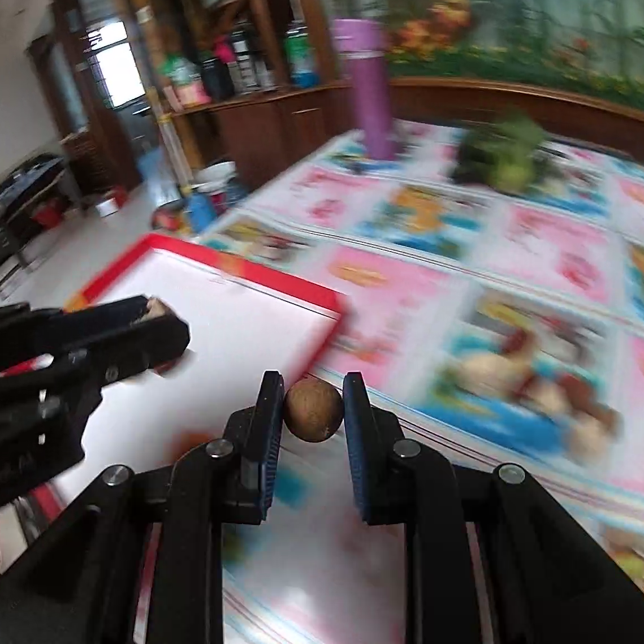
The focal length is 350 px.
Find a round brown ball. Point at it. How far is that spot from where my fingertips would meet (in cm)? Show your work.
Where the fingertips would meet: at (315, 387), depth ≈ 12.9 cm
Round brown ball: at (315, 410), depth ≈ 10.8 cm
Ahead = object depth − fingertip depth = 10.8 − 12.9 = -2.1 cm
Right of the fingertips ≈ 0.0 cm
Down from the fingertips ≈ 0.2 cm
Total distance = √(ahead² + right² + down²) = √((-2.1)² + 0.0² + 0.2²) = 2.1 cm
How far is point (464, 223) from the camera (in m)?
0.34
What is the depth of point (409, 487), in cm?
7.0
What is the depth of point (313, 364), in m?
0.24
